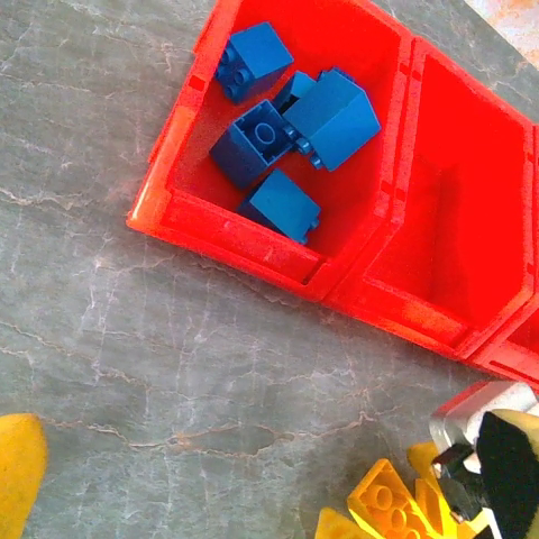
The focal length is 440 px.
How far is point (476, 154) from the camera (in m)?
0.348
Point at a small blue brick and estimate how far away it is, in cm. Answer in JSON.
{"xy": [254, 61], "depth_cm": 27.7}
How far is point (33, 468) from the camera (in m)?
0.092
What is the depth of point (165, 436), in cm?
23.4
